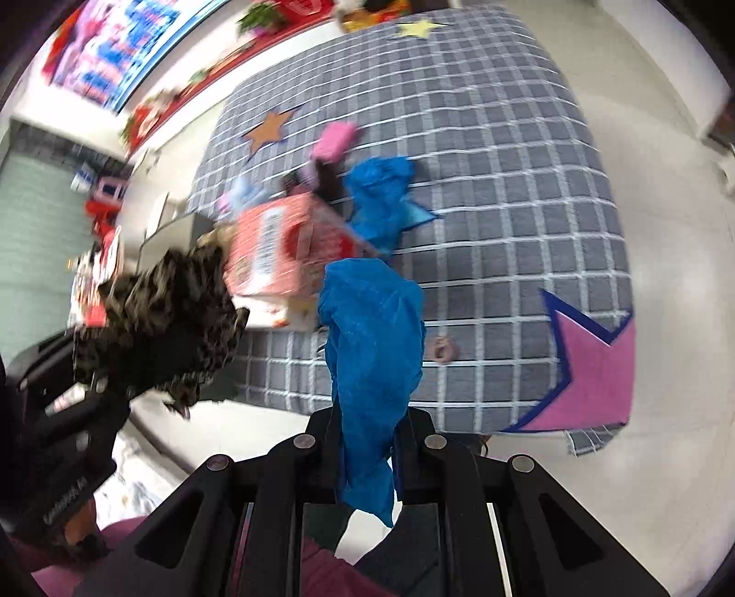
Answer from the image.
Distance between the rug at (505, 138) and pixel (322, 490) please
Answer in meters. roughly 0.386 meters
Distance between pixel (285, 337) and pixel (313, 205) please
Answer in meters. roughly 0.211 meters
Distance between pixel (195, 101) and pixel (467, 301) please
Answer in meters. roughly 2.458 meters
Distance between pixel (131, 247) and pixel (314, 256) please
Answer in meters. roughly 2.332 meters
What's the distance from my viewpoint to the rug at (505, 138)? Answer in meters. roughly 0.276 meters
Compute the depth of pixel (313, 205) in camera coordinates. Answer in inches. roughly 7.8 inches
